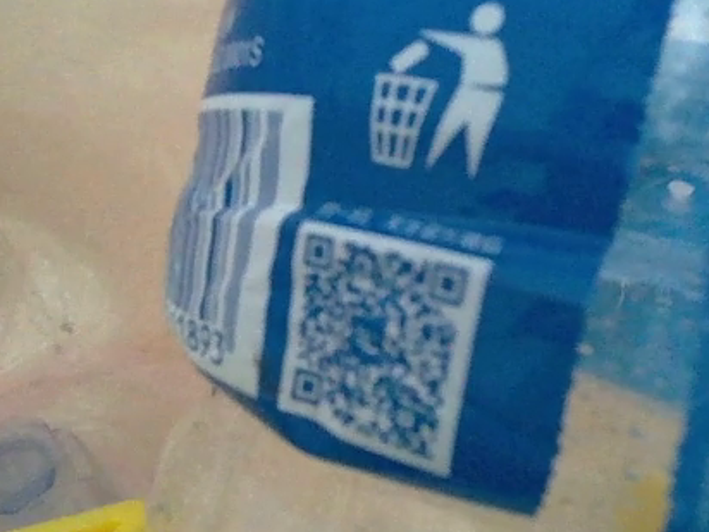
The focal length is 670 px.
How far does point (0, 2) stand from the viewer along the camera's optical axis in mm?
178

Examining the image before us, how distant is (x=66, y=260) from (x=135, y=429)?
89 millimetres

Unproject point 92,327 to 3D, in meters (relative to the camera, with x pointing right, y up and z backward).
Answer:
(-0.129, -0.031, -0.338)

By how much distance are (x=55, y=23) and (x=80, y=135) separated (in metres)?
0.053

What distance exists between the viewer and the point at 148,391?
0.344 meters

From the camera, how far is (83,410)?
0.328 m

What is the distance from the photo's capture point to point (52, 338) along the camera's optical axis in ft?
1.079

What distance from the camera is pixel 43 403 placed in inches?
12.63

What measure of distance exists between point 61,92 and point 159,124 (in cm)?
3.0

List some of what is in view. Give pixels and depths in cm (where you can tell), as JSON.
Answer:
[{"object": "bin", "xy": [35, 26], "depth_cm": 18.6}, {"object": "blue-labelled bottle", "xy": [517, 198]}]

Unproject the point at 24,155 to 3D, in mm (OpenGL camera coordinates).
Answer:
(-119, 40, -248)

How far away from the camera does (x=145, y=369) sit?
0.347 m

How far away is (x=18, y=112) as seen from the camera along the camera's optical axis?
22.4 centimetres

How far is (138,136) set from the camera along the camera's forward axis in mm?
228
